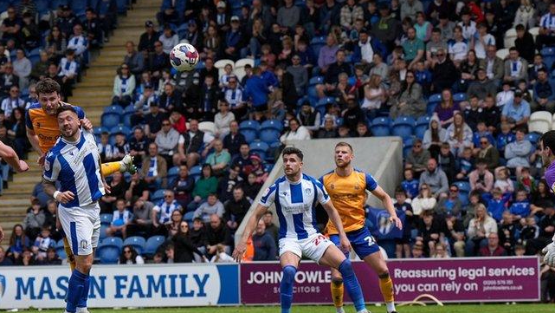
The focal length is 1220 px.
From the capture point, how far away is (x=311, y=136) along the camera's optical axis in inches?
1180

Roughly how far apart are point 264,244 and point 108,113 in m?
8.41

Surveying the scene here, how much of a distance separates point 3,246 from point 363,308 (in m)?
16.7

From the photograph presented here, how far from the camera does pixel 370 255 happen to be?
1684 centimetres

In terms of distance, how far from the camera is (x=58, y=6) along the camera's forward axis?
37.6 metres

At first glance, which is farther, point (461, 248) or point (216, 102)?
point (216, 102)

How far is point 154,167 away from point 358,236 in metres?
14.1

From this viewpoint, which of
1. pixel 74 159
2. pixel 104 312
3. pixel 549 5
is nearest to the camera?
pixel 74 159

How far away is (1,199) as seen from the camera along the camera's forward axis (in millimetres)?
32820

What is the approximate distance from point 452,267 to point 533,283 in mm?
1648

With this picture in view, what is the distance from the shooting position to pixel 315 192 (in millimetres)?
15972

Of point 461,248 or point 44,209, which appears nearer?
point 461,248

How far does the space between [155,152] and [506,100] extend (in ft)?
28.8

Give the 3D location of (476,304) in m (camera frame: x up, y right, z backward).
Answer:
(-2.96, 3.98, -24.30)

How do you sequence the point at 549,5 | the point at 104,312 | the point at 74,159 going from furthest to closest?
the point at 549,5 → the point at 104,312 → the point at 74,159

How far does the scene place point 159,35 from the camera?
3463 centimetres

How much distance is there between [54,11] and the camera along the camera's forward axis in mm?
37486

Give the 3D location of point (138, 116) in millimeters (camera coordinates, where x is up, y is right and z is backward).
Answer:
(1050, -3671, -32282)

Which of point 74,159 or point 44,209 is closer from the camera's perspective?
point 74,159

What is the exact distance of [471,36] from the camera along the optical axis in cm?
3059

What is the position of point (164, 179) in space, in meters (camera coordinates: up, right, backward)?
(-0.56, -2.81, -30.41)

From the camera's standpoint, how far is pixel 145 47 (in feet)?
113

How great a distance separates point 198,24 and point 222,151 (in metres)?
5.65
